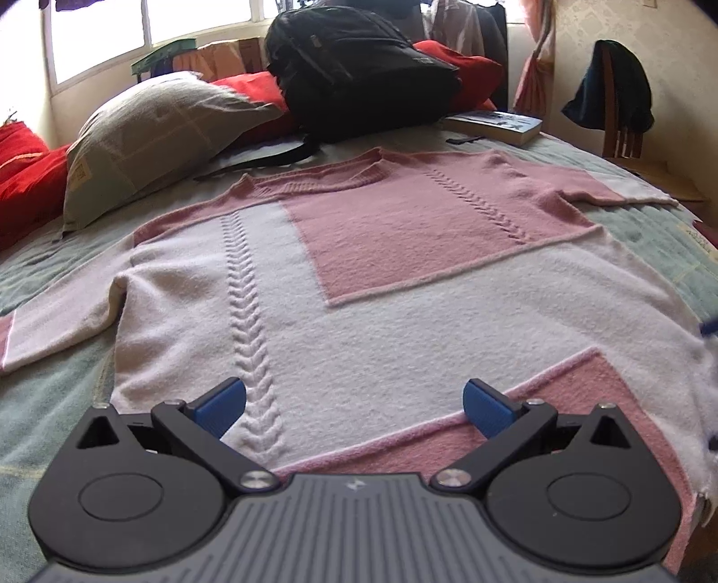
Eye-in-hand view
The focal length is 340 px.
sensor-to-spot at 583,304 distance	0.20 m
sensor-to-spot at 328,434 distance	0.14 m
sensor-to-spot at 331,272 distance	0.24 m
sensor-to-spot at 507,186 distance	0.34 m
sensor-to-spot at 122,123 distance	0.46 m
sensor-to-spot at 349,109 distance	0.51 m
